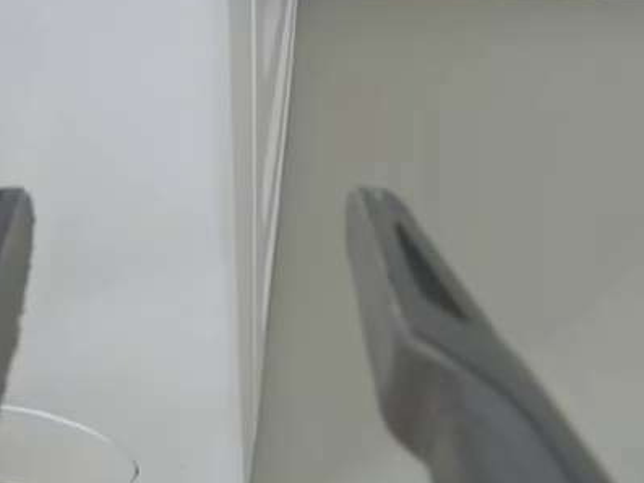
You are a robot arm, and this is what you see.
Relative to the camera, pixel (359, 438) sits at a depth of 54.4 cm.
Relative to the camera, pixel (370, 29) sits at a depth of 83.0 cm.
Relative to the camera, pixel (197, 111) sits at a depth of 22.7 cm.
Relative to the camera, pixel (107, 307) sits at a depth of 30.9 cm.
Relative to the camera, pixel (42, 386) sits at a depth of 36.4 cm.
